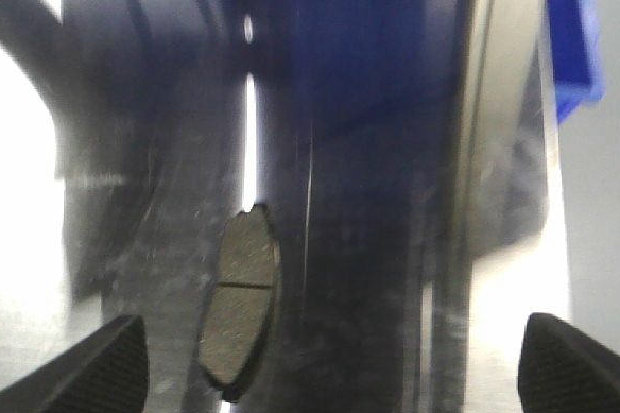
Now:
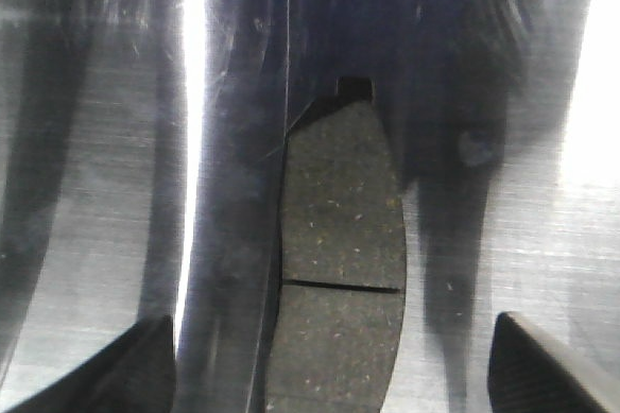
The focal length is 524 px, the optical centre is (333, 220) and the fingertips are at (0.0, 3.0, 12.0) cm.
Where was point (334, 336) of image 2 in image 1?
[235, 307]
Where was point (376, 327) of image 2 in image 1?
[255, 302]
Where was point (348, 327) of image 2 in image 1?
[242, 303]
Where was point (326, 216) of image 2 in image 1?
[237, 254]
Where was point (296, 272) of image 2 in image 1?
[222, 278]
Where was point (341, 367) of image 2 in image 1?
[237, 322]
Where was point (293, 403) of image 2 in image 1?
[214, 339]
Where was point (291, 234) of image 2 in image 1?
[221, 262]
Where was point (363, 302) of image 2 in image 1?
[250, 291]
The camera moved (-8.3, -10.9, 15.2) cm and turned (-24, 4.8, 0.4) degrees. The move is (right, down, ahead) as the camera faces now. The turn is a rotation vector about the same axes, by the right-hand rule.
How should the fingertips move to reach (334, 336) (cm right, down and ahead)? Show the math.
Match in image 1: (235, 307)
Lens distortion: small
Without the rotation = (235, 307) rotated by (24, -4.8, -0.4) degrees = (186, 84)
Parallax in y = 84 − 336 = -252 px
Pixels from centre = 84 − 220 = -136 px
Depth = (focal length × move down − pixels from centre × move ahead) / parallax = (524 × (-10.9) − (-136) × 15.2) / (-252) = (-5711.6 − (-2067.2)) / (-252) = -3644.4 / (-252) = 14.5 cm
Right of the camera = (x − centre x) × depth / focal length = (334 − 333) × 14.5 / 524 = 0.0 cm
Down from the camera = (y − centre y) × depth / focal length = (336 − 220) × 14.5 / 524 = 3.2 cm
Offset = (right, down, depth) − fingertips = (0.0, 3.2, 14.5) − (0.0, 3.0, 12.0) = (0.0, 0.2, 2.5) cm
If I closed now, would that point be between the fingertips? no
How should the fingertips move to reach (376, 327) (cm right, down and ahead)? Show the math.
Match in image 1: (255, 302)
Lens distortion: small
Without the rotation = (255, 302) rotated by (24, -4.8, -0.4) degrees = (206, 79)
Parallax in y = 79 − 327 = -248 px
Pixels from centre = 79 − 220 = -141 px
Depth = (focal length × move down − pixels from centre × move ahead) / parallax = (524 × (-10.9) − (-141) × 15.2) / (-248) = (-5711.6 − (-2143.2)) / (-248) = -3568.4 / (-248) = 14.4 cm
Right of the camera = (x − centre x) × depth / focal length = (376 − 333) × 14.4 / 524 = 1.2 cm
Down from the camera = (y − centre y) × depth / focal length = (327 − 220) × 14.4 / 524 = 2.9 cm
Offset = (right, down, depth) − fingertips = (1.2, 2.9, 14.4) − (0.0, 3.0, 12.0) = (1.2, -0.1, 2.4) cm
If I closed now, would that point be between the fingertips? no
